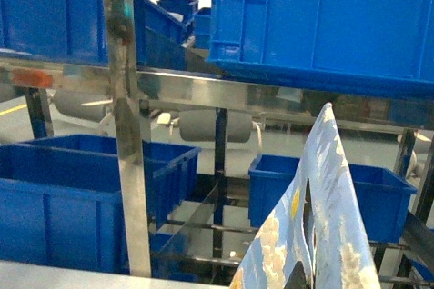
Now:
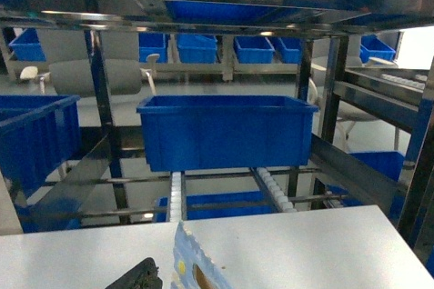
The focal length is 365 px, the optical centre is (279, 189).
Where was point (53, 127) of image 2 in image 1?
[179, 175]
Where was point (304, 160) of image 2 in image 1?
[395, 238]
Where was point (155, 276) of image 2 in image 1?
on the gripper
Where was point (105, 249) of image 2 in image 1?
out of view
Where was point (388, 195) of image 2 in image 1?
out of view
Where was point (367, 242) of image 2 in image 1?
out of view
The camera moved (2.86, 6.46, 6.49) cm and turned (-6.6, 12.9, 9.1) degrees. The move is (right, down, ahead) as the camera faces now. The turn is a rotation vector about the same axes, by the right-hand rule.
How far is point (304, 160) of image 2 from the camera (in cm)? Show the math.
Match in image 1: (395, 238)
Lens distortion: small
Without the rotation = (395, 238) rotated by (6.6, -12.9, -9.1) degrees = (312, 183)
Parallax in y = 183 − 160 = 23 px
Pixels from centre = 183 − 189 = -6 px
Depth = (focal length × move down − pixels from centre × move ahead) ÷ parallax = (365 × 6.46 − (-6) × 6.49) ÷ 23 = (2357.9 − (-38.94)) ÷ 23 = 2396.84 ÷ 23 = 104.2 cm
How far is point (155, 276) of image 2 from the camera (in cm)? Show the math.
Match in image 1: it moves with the camera, so can't triangulate
Depth ≈ 10.1 cm
